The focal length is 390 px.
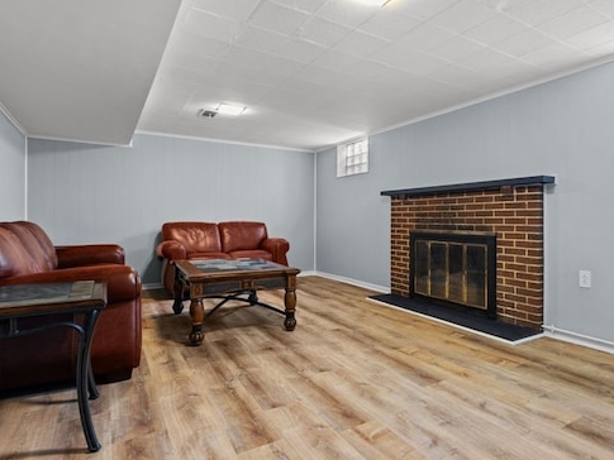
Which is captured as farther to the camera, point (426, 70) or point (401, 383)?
point (426, 70)

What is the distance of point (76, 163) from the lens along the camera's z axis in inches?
202

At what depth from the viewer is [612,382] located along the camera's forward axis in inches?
83.5

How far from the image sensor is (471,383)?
2148mm

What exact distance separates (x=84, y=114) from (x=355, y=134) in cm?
317

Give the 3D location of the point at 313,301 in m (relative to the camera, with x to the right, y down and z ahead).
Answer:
(0.08, 0.82, 4.40)

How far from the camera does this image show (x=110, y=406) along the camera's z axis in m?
2.00

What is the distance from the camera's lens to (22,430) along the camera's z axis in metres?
1.79

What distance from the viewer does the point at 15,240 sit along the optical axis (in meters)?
2.44

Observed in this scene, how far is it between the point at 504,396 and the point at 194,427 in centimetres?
157

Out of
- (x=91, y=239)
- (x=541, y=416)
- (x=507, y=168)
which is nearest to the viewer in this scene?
(x=541, y=416)

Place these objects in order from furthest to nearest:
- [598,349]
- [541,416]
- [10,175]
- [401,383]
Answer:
[10,175]
[598,349]
[401,383]
[541,416]

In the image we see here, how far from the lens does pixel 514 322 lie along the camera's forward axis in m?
3.24

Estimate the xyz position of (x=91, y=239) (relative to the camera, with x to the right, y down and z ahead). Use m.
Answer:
(-2.76, 0.12, 5.22)

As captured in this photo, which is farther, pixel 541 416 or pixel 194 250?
pixel 194 250

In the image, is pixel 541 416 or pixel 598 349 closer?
pixel 541 416

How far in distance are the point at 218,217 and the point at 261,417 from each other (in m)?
4.35

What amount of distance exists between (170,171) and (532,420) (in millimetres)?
5184

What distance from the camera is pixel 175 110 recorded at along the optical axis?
4403mm

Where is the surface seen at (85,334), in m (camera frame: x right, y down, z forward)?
(-0.89, 0.42, 1.64)

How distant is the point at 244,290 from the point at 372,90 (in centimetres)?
214

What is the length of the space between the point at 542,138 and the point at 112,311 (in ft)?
11.2

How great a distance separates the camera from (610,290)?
267 cm
